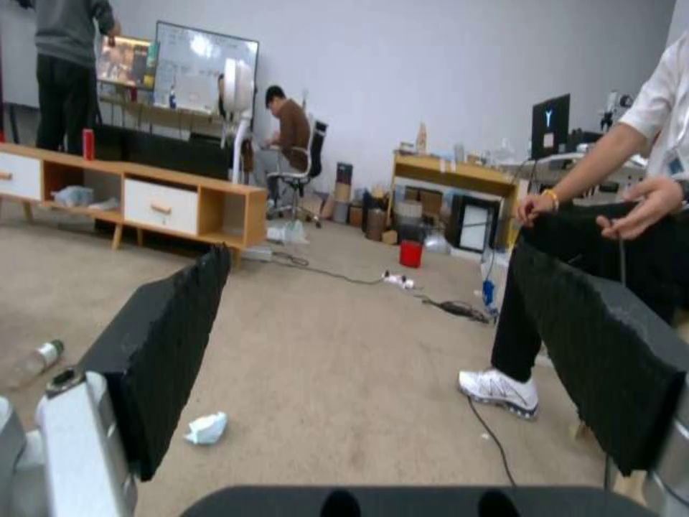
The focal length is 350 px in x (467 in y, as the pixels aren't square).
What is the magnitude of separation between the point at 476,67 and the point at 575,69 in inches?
46.74

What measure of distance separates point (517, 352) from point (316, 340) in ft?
2.50

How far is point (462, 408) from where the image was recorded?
3.972ft

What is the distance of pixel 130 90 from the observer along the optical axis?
3.19 metres

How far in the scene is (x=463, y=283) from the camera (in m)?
2.74

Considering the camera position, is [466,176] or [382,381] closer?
[382,381]

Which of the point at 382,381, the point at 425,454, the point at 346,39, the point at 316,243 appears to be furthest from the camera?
the point at 346,39

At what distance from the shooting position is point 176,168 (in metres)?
2.20

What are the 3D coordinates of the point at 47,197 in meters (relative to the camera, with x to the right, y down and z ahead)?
(-1.712, -0.264, 1.991)

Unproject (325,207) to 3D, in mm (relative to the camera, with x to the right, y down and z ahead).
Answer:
(-258, -492, 4457)

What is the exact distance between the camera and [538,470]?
990 millimetres

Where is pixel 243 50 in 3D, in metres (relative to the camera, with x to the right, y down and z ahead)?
(-1.351, -2.065, 4.602)

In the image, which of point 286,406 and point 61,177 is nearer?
point 286,406

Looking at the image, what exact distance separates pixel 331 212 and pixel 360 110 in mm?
1079

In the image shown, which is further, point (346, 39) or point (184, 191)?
point (346, 39)

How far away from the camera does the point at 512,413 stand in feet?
4.05

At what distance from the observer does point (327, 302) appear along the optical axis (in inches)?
75.23

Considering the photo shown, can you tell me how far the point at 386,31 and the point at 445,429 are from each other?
165.49 inches

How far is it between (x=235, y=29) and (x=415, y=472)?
4.89 metres

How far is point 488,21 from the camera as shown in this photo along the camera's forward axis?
4.28m

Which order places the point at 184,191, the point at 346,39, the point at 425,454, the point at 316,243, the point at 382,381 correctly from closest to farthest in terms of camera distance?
1. the point at 425,454
2. the point at 382,381
3. the point at 184,191
4. the point at 316,243
5. the point at 346,39

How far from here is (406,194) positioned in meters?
4.34

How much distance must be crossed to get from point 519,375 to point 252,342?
977mm
